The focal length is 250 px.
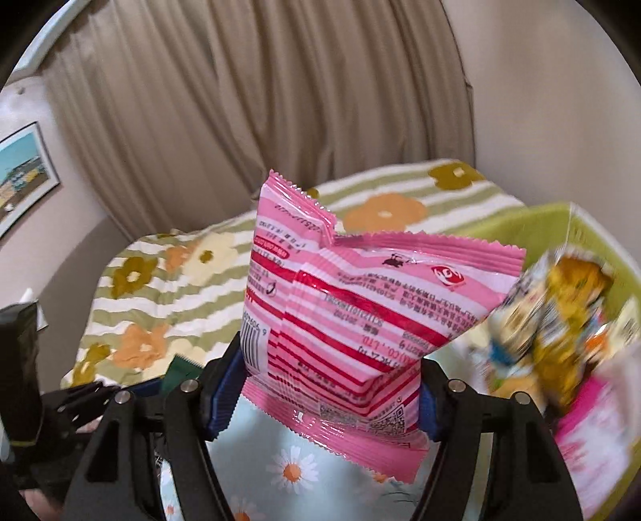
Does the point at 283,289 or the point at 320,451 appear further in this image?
the point at 320,451

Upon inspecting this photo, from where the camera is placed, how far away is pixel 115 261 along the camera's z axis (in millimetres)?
1008

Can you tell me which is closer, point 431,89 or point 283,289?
point 283,289

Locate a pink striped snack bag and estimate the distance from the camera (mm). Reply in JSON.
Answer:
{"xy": [353, 321], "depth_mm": 77}

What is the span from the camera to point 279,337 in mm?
90

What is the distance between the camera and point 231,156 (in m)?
1.145

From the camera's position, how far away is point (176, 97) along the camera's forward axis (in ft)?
2.723

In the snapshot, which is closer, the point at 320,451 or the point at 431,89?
the point at 320,451

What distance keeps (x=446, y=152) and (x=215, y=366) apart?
1.439 metres

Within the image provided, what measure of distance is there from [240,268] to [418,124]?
1.118 meters

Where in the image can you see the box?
(533, 225)

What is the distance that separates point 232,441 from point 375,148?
1.312 meters

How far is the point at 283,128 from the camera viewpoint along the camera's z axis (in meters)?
1.029

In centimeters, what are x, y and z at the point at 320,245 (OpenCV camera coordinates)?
(-0.1, -1.1, 9.6)

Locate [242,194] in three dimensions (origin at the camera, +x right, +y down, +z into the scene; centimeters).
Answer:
(-45.3, -44.7, 128.7)

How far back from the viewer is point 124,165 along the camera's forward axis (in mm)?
994

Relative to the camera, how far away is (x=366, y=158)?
119.4 cm

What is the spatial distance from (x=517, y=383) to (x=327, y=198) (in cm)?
97.8

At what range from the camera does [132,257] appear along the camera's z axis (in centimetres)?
103.9
